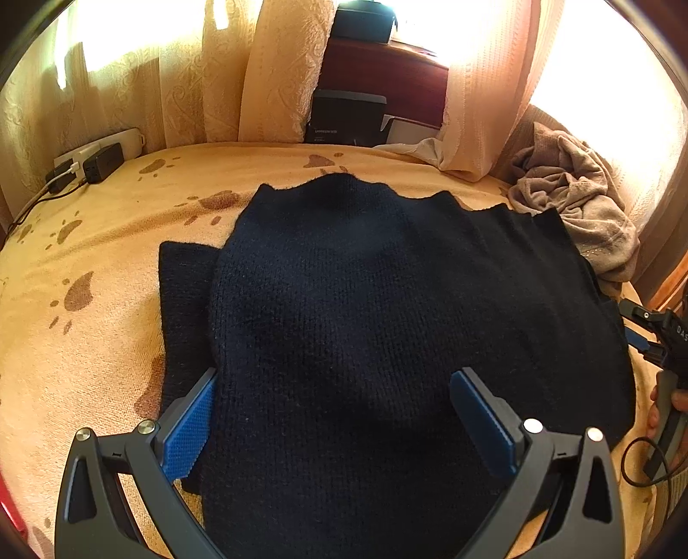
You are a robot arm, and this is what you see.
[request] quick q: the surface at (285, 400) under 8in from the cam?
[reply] yes
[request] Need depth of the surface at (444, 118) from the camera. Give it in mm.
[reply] Roughly 276mm.
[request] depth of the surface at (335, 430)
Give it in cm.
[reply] Looks like 9.5cm.
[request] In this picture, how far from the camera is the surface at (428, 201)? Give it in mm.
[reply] 224mm.
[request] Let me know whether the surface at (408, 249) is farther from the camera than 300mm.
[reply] no
